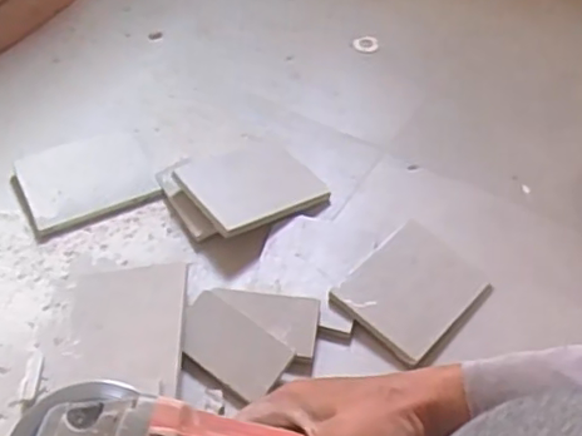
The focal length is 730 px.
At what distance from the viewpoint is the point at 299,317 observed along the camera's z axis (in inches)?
23.28

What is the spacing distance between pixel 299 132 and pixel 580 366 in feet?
1.43

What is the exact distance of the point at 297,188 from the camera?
68.7 centimetres

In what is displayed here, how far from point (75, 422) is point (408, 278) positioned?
1.075 ft

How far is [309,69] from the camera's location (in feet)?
2.63

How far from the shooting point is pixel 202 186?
663mm

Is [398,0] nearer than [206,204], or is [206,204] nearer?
[206,204]

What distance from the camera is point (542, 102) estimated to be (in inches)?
31.57

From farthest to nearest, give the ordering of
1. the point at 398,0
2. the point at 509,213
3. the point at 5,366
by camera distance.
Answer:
the point at 398,0, the point at 509,213, the point at 5,366

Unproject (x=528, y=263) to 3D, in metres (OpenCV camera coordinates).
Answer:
(0.218, 0.042, 0.662)

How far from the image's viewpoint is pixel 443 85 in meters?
0.82

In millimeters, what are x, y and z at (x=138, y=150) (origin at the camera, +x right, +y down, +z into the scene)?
(-151, -66, 719)

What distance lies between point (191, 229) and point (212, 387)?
0.502 ft

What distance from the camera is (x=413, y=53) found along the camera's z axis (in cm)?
84.9

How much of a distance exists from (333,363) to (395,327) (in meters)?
0.06

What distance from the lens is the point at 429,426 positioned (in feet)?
1.22

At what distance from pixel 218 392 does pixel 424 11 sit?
1.863ft

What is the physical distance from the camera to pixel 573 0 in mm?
933

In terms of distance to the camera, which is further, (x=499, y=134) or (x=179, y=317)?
(x=499, y=134)

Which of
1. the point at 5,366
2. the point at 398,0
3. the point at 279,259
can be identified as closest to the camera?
the point at 5,366

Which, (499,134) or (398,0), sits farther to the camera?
(398,0)

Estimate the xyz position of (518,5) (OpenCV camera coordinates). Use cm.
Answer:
(28.9, -27.0, 91.7)

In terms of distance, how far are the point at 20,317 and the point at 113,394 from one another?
7.53 inches
